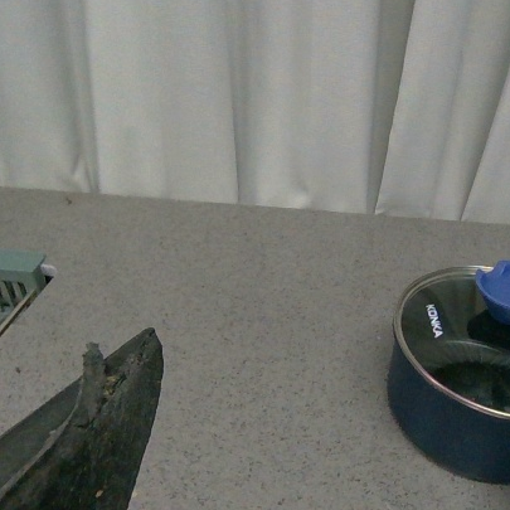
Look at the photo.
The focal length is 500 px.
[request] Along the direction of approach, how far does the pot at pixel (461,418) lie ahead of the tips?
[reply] Roughly 17 centimetres.
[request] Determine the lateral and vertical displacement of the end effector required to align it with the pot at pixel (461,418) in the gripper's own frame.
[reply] Go 9 centimetres to the right and 21 centimetres down.
